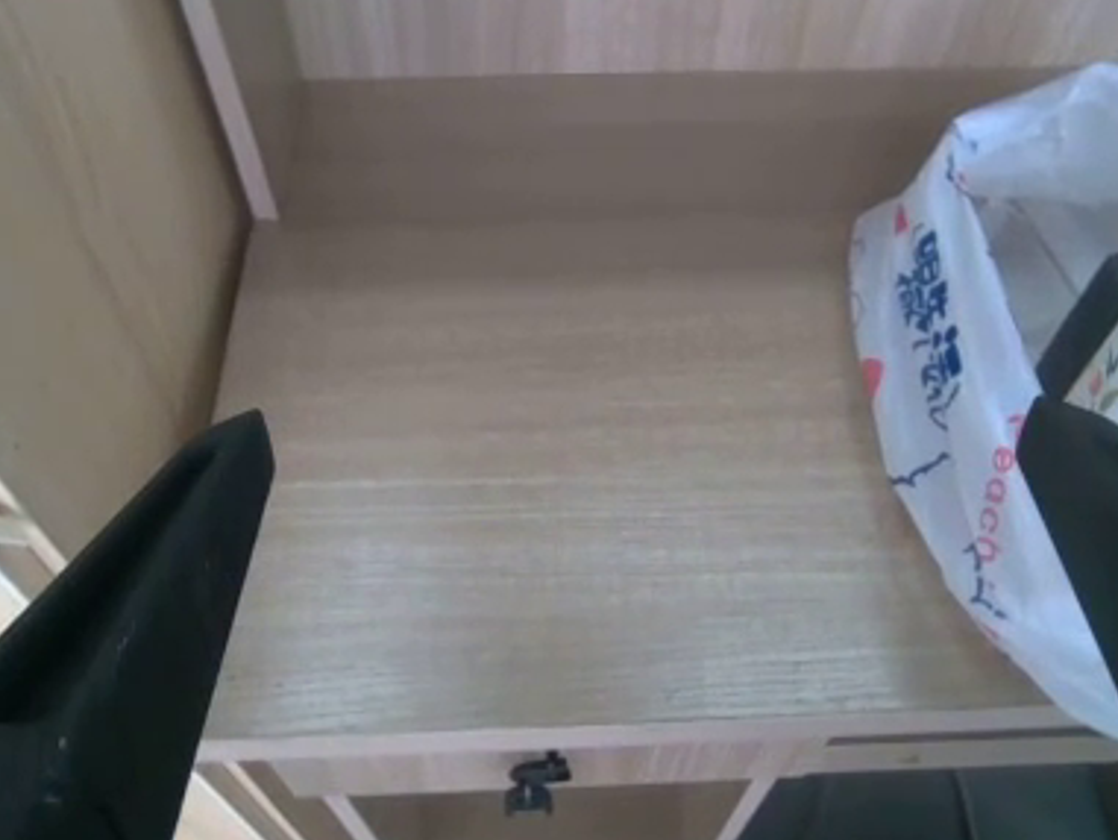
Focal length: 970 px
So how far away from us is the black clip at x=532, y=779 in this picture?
18.7 in
